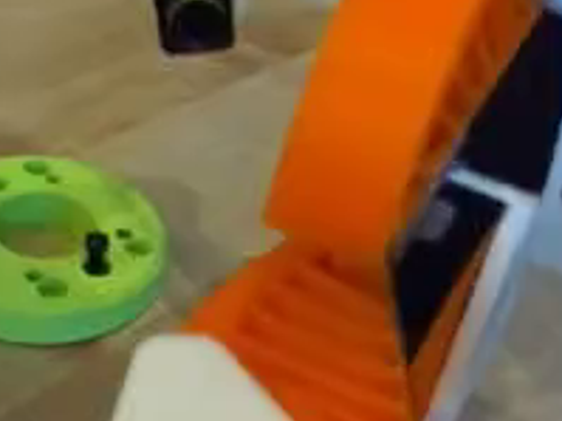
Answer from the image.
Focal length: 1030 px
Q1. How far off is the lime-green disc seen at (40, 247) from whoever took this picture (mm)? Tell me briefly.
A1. Roughly 398mm from the viewpoint.

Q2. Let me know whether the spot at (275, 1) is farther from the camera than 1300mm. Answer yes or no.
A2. No

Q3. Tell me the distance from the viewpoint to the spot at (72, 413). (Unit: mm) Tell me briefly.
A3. Somewhere near 346mm.

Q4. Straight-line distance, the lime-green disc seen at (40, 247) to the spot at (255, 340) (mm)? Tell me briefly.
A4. 281mm

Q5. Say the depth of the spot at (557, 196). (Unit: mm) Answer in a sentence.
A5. It's roughly 245mm from the lens.

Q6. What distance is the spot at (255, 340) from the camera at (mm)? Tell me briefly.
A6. Roughly 130mm.

